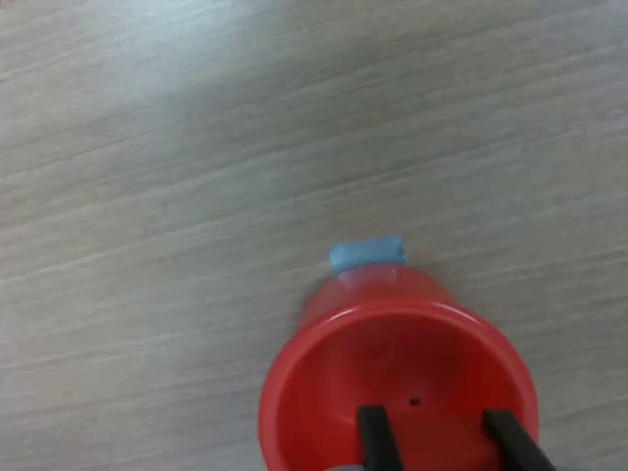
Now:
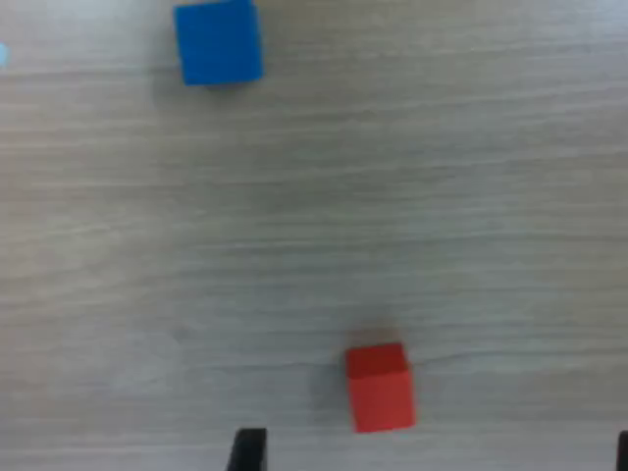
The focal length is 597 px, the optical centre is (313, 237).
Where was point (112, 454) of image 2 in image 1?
out of view
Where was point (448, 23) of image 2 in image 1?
out of view
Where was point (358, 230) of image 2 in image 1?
out of view
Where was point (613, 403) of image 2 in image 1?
out of view
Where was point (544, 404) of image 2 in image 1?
out of view
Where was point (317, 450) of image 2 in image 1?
out of view
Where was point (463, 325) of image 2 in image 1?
out of view
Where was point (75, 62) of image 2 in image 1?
out of view
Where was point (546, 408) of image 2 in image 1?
out of view
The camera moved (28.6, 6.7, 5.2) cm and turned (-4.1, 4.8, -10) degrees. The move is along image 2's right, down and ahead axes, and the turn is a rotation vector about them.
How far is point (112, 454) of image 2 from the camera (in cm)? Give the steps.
In image 1: out of view, so can't triangulate
Depth ≈ 27.4 cm
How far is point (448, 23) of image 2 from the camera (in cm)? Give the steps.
In image 1: out of view, so can't triangulate
Depth ≈ 22.3 cm
